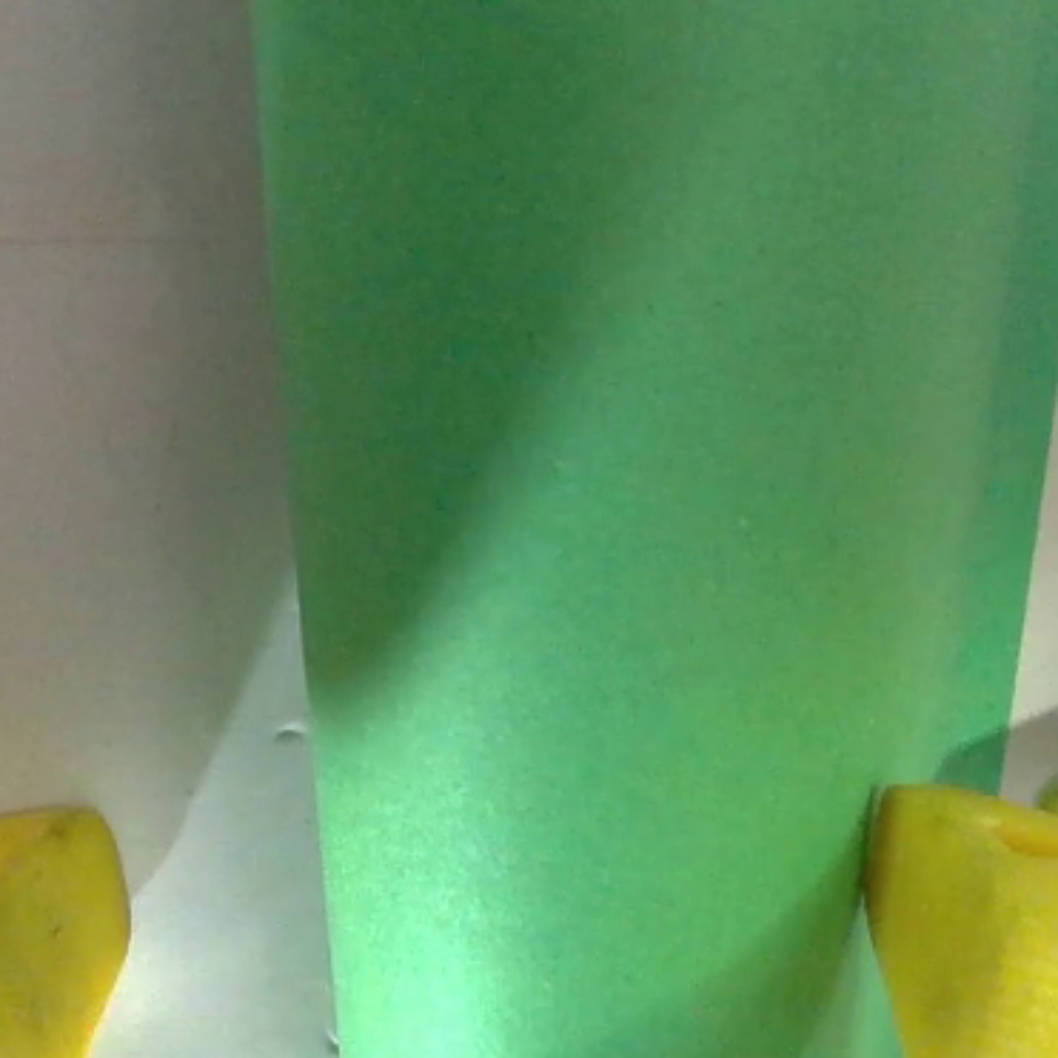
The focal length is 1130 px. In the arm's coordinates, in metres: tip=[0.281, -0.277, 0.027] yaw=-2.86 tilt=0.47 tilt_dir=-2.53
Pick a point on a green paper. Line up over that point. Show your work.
Green paper: pixel (677, 67)
Going straight down, the gripper lands at: (479, 846)
Offset right in the picture ≈ 0.014 m
Offset up in the picture ≈ 0.062 m
Picture right, in the arm's axes = (cos(yaw), sin(yaw)) = (cos(-2.86), sin(-2.86)) = (-0.961, -0.278)
Picture up, in the arm's axes = (-sin(yaw), cos(yaw)) = (0.278, -0.961)
Move = offset right × picture right + offset up × picture up = 0.014 × (-0.961, -0.278) + 0.062 × (0.278, -0.961) = (0.004, -0.063) m
Goal = tip + move = (0.281, -0.277) + (0.004, -0.063) = (0.285, -0.340) m
Length of the move = √(0.004² + (-0.063)²) = 0.063 m
Lined up before moving (within 0.02 m)? 0.063 ≥ 0.02, so no
